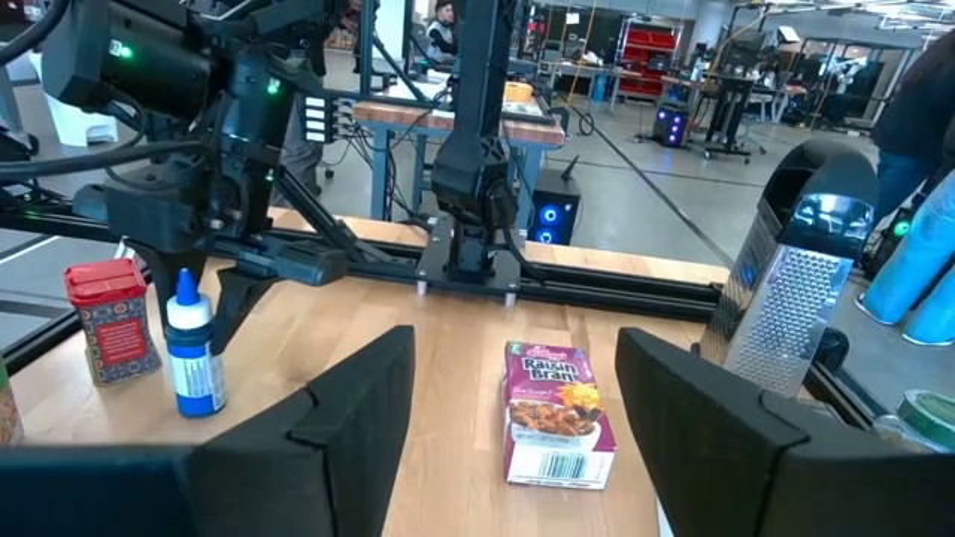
Q: If the bottle were picked up and set down at the Raisin Bran packet @ (555,410), which way would it have moved across the image: left or right?
A: Right
Q: Hey, if someone wanted to slide the red packet @ (112,321) so it lines up with the gripper, would they push it right or left in the photo?
A: Right
Q: Measured from the red packet @ (112,321), is the Raisin Bran packet @ (555,410) up or down in the camera frame?
A: Down
